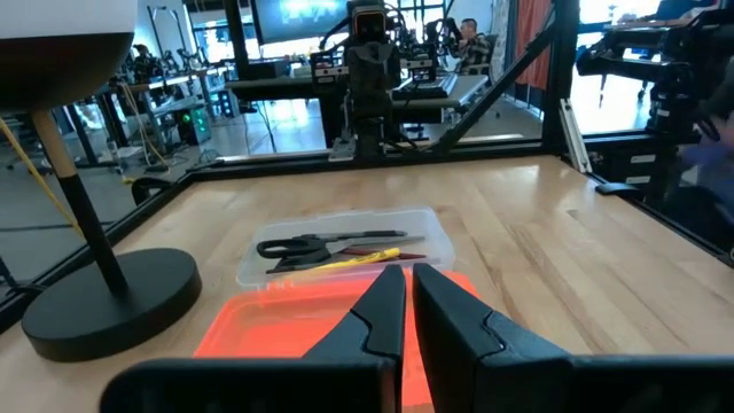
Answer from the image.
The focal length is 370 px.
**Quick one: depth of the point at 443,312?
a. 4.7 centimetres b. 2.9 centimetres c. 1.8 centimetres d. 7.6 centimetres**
d.

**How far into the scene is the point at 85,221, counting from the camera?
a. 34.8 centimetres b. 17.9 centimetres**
a.

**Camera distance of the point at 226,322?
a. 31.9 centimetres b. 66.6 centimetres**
a.

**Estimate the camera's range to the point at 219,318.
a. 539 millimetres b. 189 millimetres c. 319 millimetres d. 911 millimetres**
c.

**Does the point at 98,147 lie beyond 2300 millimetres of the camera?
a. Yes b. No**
a.

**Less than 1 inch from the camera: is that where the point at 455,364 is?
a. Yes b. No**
b.

